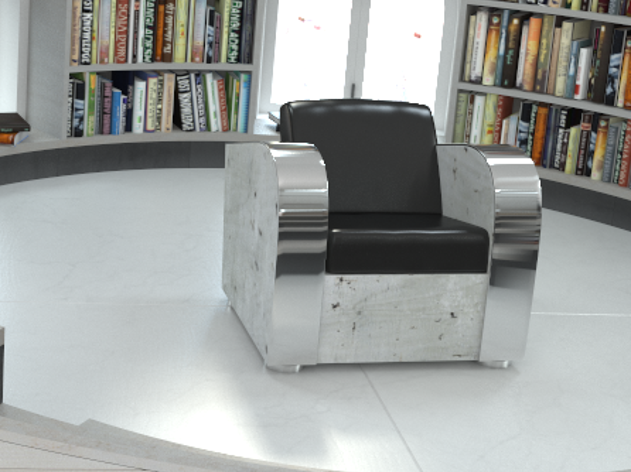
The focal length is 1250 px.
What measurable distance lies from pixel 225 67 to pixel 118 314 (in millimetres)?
2058

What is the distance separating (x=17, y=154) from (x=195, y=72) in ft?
3.19

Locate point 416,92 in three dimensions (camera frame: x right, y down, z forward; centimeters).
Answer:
(254, -364, 3210)

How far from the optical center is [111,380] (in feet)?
11.9

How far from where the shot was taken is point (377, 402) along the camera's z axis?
3693 mm

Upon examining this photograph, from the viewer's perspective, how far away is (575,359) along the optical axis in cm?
415

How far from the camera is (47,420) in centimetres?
260

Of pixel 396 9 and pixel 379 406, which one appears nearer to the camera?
pixel 379 406

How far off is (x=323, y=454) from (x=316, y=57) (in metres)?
28.2

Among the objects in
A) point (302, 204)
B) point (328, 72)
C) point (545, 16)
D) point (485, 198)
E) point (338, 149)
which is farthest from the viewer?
point (328, 72)

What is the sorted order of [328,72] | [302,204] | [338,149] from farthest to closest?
[328,72] → [338,149] → [302,204]

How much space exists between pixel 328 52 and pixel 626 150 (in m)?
25.9

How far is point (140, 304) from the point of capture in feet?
13.9

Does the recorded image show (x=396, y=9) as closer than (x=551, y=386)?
No

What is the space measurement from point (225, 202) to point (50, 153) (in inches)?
62.1

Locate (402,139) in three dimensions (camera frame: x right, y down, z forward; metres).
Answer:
(0.29, -0.32, 4.24)

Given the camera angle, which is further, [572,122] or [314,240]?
[572,122]

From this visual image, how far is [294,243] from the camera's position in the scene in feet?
12.0

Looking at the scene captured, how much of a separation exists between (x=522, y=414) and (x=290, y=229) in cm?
84

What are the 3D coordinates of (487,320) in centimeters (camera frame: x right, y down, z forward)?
(51, 25, 393)

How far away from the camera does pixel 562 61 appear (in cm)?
567

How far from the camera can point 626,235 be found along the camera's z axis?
5.55m

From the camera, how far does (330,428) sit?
3.50m
